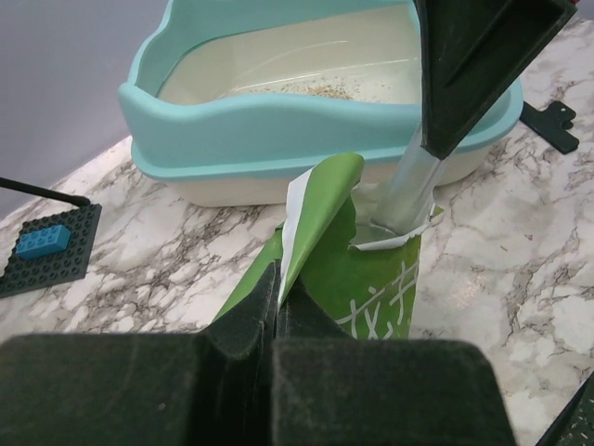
(1) Which is the closer of the two, pixel (26, 86) or the litter box @ (241, 125)?
Solution: the litter box @ (241, 125)
(2) What's the depth of pixel (559, 100) in this frame? A rough figure will do.
Solution: 19 inches
(3) Which one is deeper in the image, pixel (470, 171) or pixel (286, 36)?
Solution: pixel (286, 36)
(4) Let me check the distance from pixel (286, 36) to the litter box @ (241, 125). A rough figure will do.
Solution: 12 inches
(5) Give me the depth of pixel (202, 143). A rough figure will do.
Solution: 15 inches
(6) Could you check if pixel (60, 30) is closer to the camera than 30 inches? (Y/N)
Solution: Y
(7) Based on this photo, what's the distance between pixel (60, 30) and pixel (331, 39)? A rough figure will do.
Solution: 16 inches
